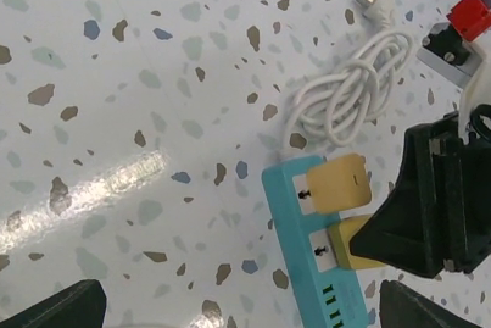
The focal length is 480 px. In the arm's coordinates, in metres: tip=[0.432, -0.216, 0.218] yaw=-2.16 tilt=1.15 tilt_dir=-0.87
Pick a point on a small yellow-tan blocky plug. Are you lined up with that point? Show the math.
Small yellow-tan blocky plug: at (338, 182)
Going straight down, the gripper lands at: (86, 305)
Offset right in the image ≈ 0.169 m
Offset up in the image ≈ 0.098 m
Image right, in the arm's axes = (cos(yaw), sin(yaw)) = (cos(-2.16), sin(-2.16)) = (-0.556, -0.831)
Image up, in the arm's axes = (-sin(yaw), cos(yaw)) = (0.831, -0.556)
Move = offset right × image right + offset up × image up = 0.169 × (-0.556, -0.831) + 0.098 × (0.831, -0.556) = (-0.013, -0.195) m
New position = tip + move = (0.432, -0.216) + (-0.013, -0.195) = (0.419, -0.411) m
Length of the move = √((-0.013)² + (-0.195)²) = 0.195 m
Lined up (within 0.02 m)? 0.195 ≥ 0.02, so no
